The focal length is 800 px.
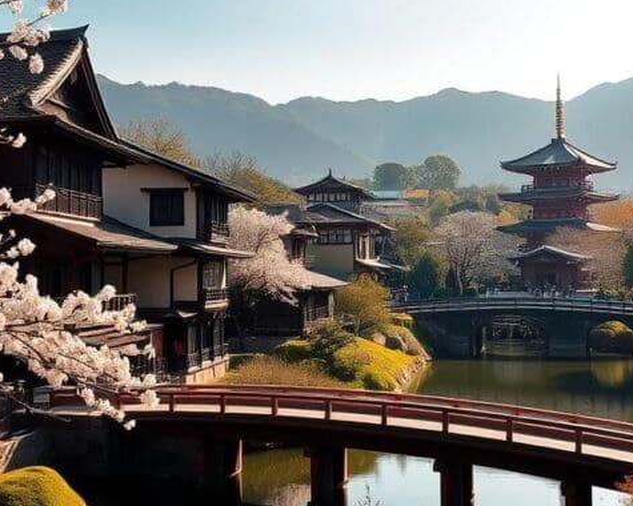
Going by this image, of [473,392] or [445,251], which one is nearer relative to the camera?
[473,392]

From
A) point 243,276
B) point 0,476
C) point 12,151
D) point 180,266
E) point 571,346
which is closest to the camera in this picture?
point 0,476

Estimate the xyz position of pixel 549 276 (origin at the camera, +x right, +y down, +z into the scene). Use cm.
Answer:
(1896, 187, 6685)

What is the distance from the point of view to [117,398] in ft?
66.0

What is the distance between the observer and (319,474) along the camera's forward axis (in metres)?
19.9

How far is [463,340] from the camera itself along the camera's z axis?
55.7 meters

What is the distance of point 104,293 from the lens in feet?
21.3

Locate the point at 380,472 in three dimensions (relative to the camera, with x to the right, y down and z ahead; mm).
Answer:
(1884, 6528, 24254)

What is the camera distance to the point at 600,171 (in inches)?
3121

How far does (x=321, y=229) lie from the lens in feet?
182

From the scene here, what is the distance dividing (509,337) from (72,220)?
46907 millimetres

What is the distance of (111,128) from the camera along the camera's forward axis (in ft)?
92.3

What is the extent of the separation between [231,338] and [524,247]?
41.1 m

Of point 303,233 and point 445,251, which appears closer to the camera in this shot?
point 303,233

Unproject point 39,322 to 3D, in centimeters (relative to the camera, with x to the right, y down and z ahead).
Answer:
(-177, 45, 504)

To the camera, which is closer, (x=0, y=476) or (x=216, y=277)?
(x=0, y=476)

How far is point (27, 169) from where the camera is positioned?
2199 centimetres

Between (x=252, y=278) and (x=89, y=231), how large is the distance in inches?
571

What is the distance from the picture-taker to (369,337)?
44610mm

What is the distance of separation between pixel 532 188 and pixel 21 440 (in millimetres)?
64782

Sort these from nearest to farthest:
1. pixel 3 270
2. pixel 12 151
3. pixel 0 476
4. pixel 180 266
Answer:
1. pixel 3 270
2. pixel 0 476
3. pixel 12 151
4. pixel 180 266

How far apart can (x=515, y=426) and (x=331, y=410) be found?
444 cm

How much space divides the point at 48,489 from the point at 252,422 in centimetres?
537
